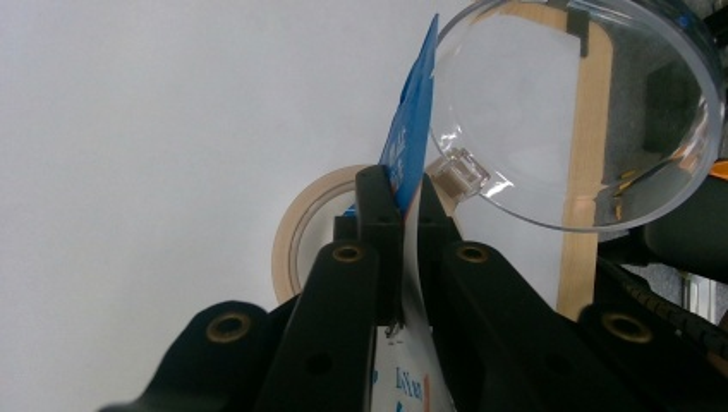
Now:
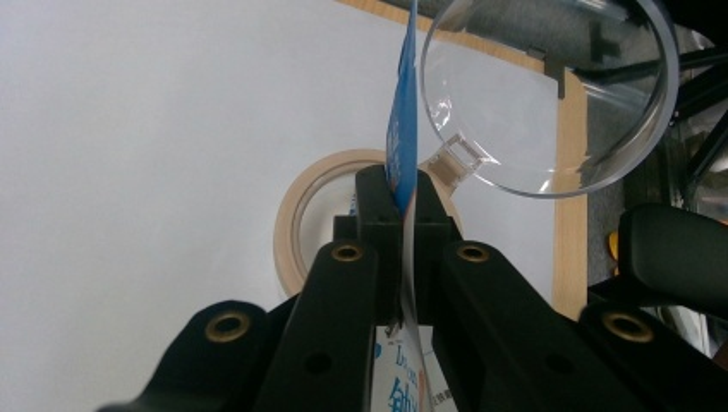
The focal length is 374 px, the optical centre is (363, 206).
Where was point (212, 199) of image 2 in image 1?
[215, 194]
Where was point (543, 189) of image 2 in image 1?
[552, 217]
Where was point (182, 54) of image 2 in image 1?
[170, 32]
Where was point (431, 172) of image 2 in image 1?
[435, 183]
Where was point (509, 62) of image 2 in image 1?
[527, 19]
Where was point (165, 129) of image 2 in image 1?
[161, 121]
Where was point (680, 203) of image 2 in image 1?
hidden
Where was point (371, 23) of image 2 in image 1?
out of view
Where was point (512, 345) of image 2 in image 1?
on the gripper
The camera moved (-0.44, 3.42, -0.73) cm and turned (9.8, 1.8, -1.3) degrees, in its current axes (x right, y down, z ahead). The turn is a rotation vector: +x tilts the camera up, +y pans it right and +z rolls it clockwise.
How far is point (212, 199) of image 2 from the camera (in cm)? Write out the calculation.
Match in image 1: (215, 194)
Lens distortion: small
Without the rotation = (215, 194) rotated by (-9.8, -1.8, 1.3) degrees = (199, 255)
Parallax in y = 255 - 199 = 56 px
Pixels from centre = 255 - 206 = 49 px
Depth = (focal length × move down - pixels from centre × move ahead) / parallax = (374 × 3.42 - 49 × (-0.73)) / 56 = (1279.08 - (-35.77)) / 56 = 1314.85 / 56 = 23.5 cm
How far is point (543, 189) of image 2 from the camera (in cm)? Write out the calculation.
Match in image 1: (552, 217)
Lens distortion: small
Without the rotation = (552, 217) rotated by (-9.8, -1.8, 1.3) degrees = (540, 286)
Parallax in y = 286 - 189 = 97 px
Pixels from centre = 286 - 206 = 80 px
Depth = (focal length × move down - pixels from centre × move ahead) / parallax = (374 × 3.42 - 80 × (-0.73)) / 97 = (1279.08 - (-58.4)) / 97 = 1337.48 / 97 = 13.8 cm
